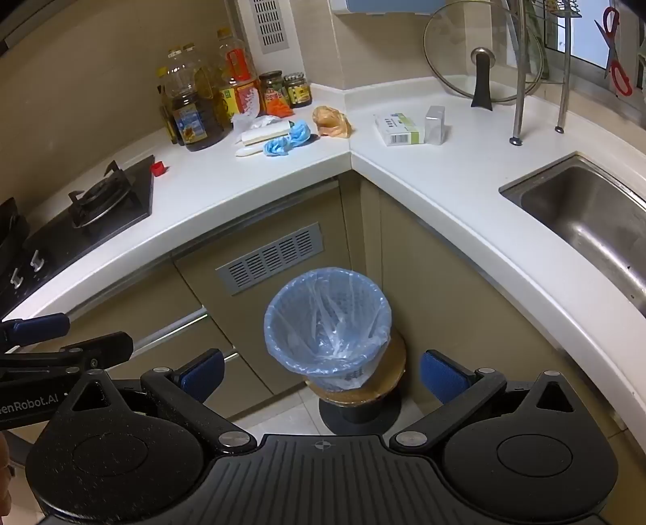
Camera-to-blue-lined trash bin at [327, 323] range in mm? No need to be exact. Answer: 732
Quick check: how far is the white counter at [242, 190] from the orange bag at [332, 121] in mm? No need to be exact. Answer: 234
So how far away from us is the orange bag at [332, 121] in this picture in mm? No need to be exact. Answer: 543
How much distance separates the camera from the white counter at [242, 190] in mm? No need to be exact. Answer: 479
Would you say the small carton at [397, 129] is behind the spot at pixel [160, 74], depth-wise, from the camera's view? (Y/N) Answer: N.
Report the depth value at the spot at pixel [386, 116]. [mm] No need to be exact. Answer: 553
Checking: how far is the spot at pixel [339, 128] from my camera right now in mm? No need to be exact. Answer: 550
